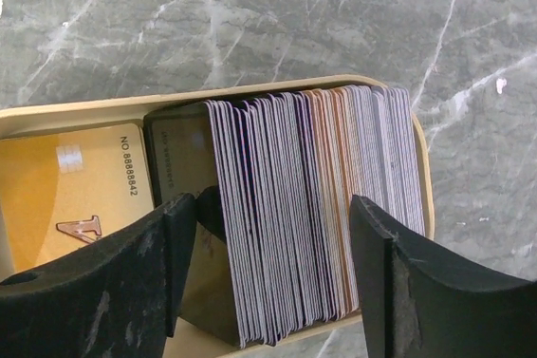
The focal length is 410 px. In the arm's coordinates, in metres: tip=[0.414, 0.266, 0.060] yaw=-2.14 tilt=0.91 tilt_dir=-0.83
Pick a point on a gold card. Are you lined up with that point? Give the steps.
Gold card: pixel (69, 175)
Spot straight below the gripper: (272, 205)
Offset right in the image ≈ -0.075 m
Offset up in the image ≈ 0.009 m
Image right, in the arm's axes = (cos(yaw), sin(yaw)) = (cos(-2.14), sin(-2.14)) = (-0.539, -0.842)
Image up, in the arm's axes = (-sin(yaw), cos(yaw)) = (0.842, -0.539)
Move = offset right × image right + offset up × image up = -0.075 × (-0.539, -0.842) + 0.009 × (0.842, -0.539) = (0.048, 0.058) m
Goal = tip + move = (0.414, 0.266) + (0.048, 0.058) = (0.462, 0.324) m
Length of the move = √(0.048² + 0.058²) = 0.075 m
Lined up (within 0.02 m)? 0.075 ≥ 0.02, so no
